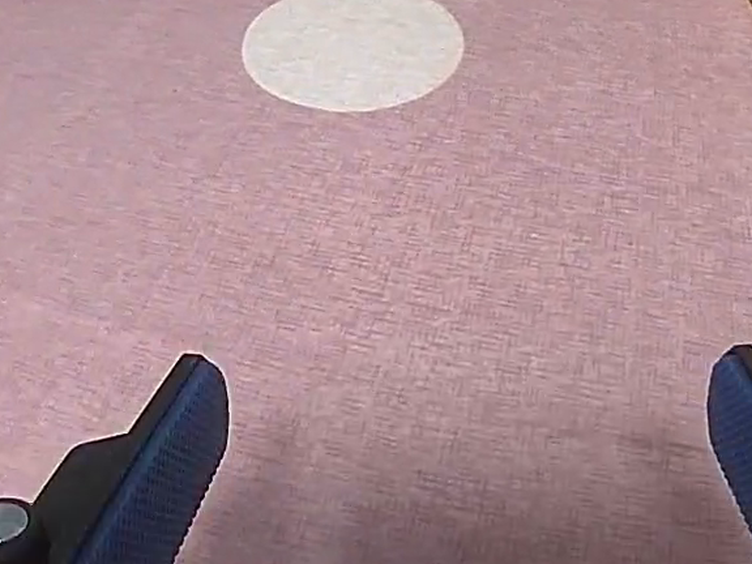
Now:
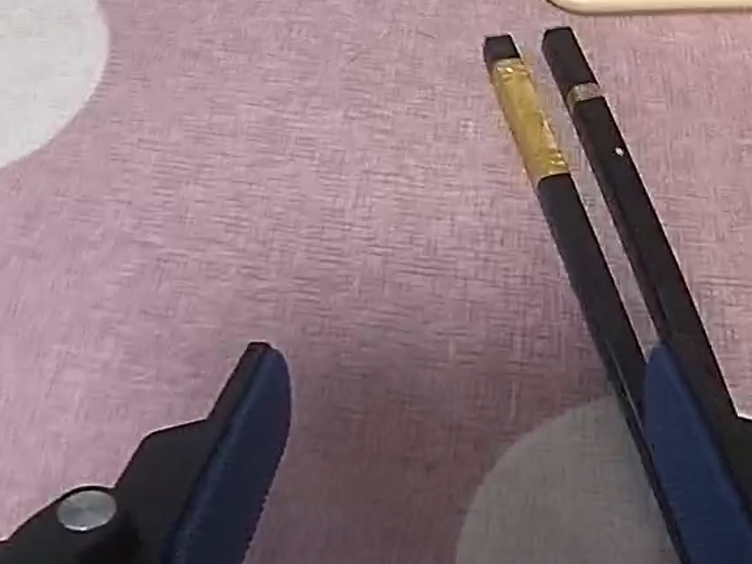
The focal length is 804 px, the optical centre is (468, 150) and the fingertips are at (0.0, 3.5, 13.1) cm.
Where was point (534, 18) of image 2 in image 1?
out of view
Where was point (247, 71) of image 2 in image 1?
[577, 60]
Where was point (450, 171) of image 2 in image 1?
[733, 130]
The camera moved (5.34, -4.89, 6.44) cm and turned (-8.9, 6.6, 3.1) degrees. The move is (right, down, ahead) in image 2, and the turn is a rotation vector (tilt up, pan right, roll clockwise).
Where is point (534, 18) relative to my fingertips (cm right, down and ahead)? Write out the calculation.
Same point in image 1: out of view, so can't triangulate
Depth ≈ 19.6 cm
Right of the camera = (x − centre x) × depth / focal length = (534 − 468) × 19.6 / 804 = 1.6 cm
Down from the camera = (y − centre y) × depth / focal length = (18 − 150) × 19.6 / 804 = -3.2 cm
Offset = (right, down, depth) − fingertips = (1.6, -3.2, 19.6) − (0.0, 3.5, 13.1) = (1.6, -6.7, 6.5) cm
If I closed now, would that point be between the fingertips? no
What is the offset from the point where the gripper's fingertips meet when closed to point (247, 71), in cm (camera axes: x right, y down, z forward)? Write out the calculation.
Same point in image 1: (577, 60)
Lens distortion: small
With the camera's turn undone = (577, 60) rotated by (8.9, -6.6, -3.1) degrees = (477, -72)
Disparity in x = 477 − 247 = 230 px
Pixels from centre = 477 − 468 = 9 px
Depth = (focal length × move right − pixels from centre × move ahead) / disparity = (804 × 5.34 − 9 × 6.44) / 230 = (4293.36 − 57.96) / 230 = 4235.4 / 230 = 18.4 cm
Right of the camera ≈ -5.2 cm
Down from the camera ≈ -1.9 cm
Offset = (right, down, depth) − fingertips = (-5.2, -1.9, 18.4) − (0.0, 3.5, 13.1) = (-5.2, -5.4, 5.3) cm
If I closed now, would that point be between the fingertips? no
